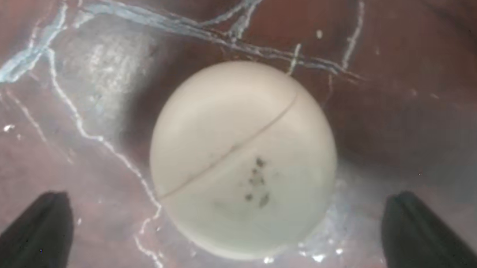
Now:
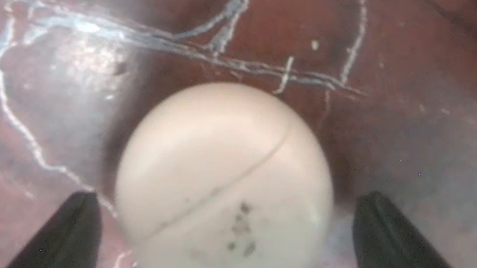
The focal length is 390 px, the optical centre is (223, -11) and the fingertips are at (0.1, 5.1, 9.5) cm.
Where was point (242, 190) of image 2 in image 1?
[257, 147]
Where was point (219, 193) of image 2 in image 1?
[238, 149]
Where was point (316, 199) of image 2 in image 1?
[322, 160]
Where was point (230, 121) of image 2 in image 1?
[246, 91]
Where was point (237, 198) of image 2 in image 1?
[253, 153]
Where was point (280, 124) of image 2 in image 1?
[289, 93]
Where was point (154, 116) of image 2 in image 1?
[181, 90]
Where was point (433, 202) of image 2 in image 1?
[425, 180]
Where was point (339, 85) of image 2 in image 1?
[341, 69]
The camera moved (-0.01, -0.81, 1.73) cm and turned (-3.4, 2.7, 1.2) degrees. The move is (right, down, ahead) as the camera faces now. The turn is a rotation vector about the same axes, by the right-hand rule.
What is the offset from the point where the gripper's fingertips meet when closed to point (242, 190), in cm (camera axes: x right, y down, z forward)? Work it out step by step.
In image 1: (257, 147)
Lens distortion: small
Corrected for the turn = (257, 147) rotated by (3.4, -2.7, -1.2) degrees = (241, 120)
Disparity in y = 120 - 190 = -70 px
Pixels from centre = 120 - (-11) = 131 px
Depth = (focal length * move down - pixels from centre * move ahead) / disparity = (390 * (-0.81) - 131 * 1.73) / (-70) = (-315.9 - 226.63) / (-70) = -542.53 / (-70) = 7.8 cm
Right of the camera ≈ 0.4 cm
Down from the camera ≈ 3.7 cm
From the fingertips = (right, down, depth) - fingertips = (0.4, 3.7, 7.8) - (0.1, 5.1, 9.5) = (0.3, -1.4, -1.7) cm
Would closing now pinch that exact spot? no
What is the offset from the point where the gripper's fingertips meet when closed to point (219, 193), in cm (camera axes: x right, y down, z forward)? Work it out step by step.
In image 1: (238, 149)
Lens distortion: small
Corrected for the turn = (238, 149) rotated by (3.4, -2.7, -1.2) degrees = (223, 122)
Disparity in y = 122 - 193 = -71 px
Pixels from centre = 122 - (-11) = 133 px
Depth = (focal length * move down - pixels from centre * move ahead) / disparity = (390 * (-0.81) - 133 * 1.73) / (-71) = (-315.9 - 230.09) / (-71) = -545.99 / (-71) = 7.7 cm
Right of the camera ≈ -0.1 cm
Down from the camera ≈ 3.8 cm
From the fingertips = (right, down, depth) - fingertips = (-0.1, 3.8, 7.7) - (0.1, 5.1, 9.5) = (-0.2, -1.3, -1.8) cm
Would closing now pinch that exact spot? no
